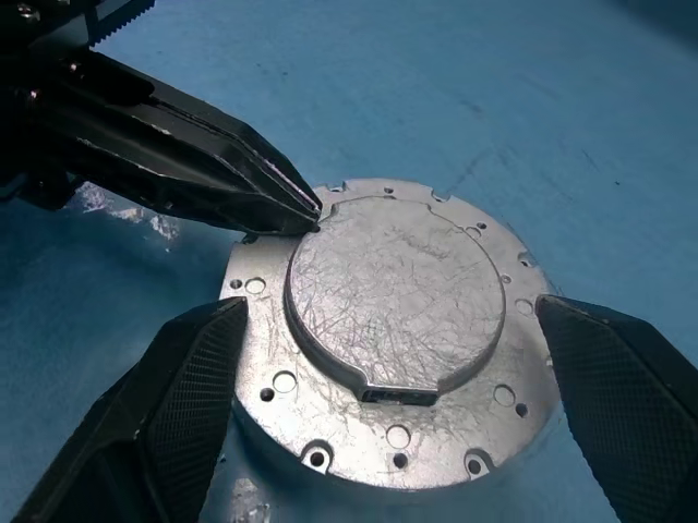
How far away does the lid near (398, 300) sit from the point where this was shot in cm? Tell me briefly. Measured from the camera, the lid near (398, 300) is 10.3 cm away.
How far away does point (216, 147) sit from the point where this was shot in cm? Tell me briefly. Measured from the camera, point (216, 147) is 10.6 cm away.
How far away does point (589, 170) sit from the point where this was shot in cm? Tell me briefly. Measured from the camera, point (589, 170) is 23.0 cm away.
